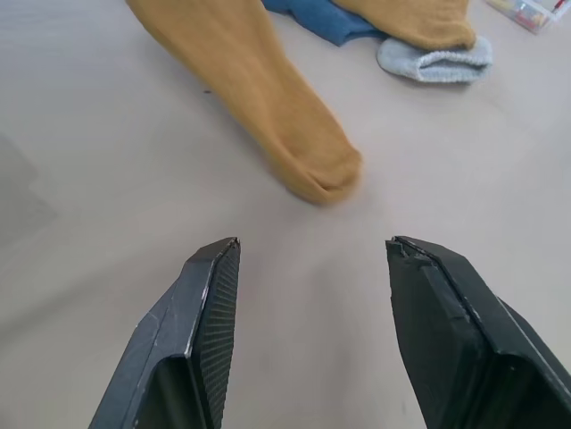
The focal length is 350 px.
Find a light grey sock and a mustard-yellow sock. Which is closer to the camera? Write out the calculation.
Light grey sock: pixel (451, 66), depth ≈ 27.4 cm
Mustard-yellow sock: pixel (225, 39), depth ≈ 17.8 cm
Comparison: 17.8 < 27.4
Closer: mustard-yellow sock
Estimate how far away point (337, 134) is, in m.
0.191
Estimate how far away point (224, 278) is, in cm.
8.1
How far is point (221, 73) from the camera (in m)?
0.174
